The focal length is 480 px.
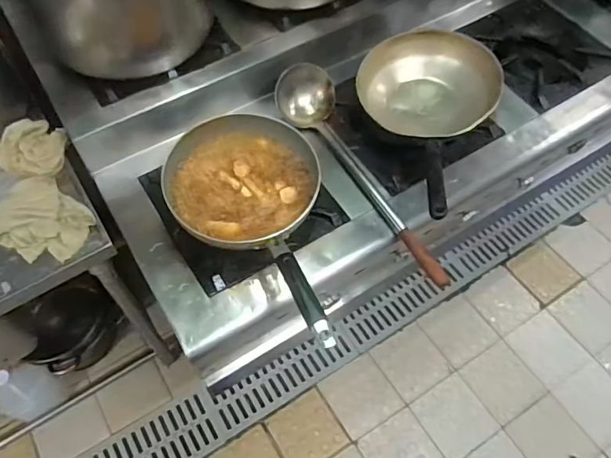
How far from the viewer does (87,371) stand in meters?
1.71

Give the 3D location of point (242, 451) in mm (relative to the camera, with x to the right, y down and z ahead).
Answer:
(-216, 753, 1620)

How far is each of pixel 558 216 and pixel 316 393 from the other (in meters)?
1.33

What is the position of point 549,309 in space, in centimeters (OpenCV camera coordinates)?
(98.1, 32.6, 200.3)

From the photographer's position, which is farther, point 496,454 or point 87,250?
point 496,454

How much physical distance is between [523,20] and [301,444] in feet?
4.86

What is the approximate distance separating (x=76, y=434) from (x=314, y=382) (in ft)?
2.78

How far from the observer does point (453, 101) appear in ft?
3.54

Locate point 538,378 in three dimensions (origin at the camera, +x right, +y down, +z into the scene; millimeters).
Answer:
(861, 557, 1838)

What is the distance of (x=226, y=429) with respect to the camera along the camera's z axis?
164.6 centimetres

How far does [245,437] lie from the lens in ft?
5.42

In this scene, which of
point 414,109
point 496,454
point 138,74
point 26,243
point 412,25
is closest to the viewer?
point 26,243

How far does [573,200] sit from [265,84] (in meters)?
1.67

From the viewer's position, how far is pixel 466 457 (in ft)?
5.44

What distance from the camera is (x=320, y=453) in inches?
64.47

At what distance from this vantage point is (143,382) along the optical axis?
1686mm

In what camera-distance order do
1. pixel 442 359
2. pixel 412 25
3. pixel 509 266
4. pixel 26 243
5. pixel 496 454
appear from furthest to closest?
pixel 509 266 → pixel 442 359 → pixel 496 454 → pixel 412 25 → pixel 26 243

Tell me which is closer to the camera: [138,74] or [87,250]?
[87,250]

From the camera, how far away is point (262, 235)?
887 millimetres

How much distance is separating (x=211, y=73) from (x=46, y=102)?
356mm

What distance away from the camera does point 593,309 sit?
2003mm

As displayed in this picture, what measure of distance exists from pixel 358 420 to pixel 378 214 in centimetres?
99.4

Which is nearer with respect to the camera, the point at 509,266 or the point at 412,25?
the point at 412,25
